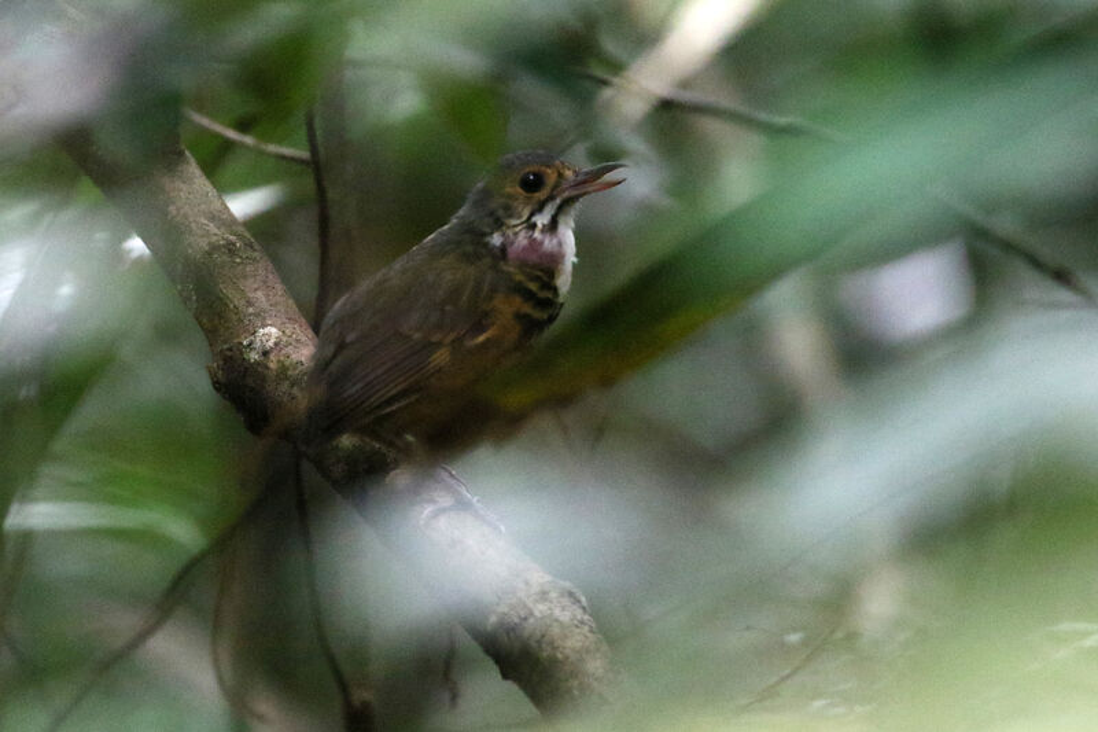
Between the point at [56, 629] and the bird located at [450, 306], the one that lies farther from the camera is the point at [56, 629].
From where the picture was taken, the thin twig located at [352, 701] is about 573 mm away.
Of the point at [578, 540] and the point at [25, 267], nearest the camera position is the point at [578, 540].
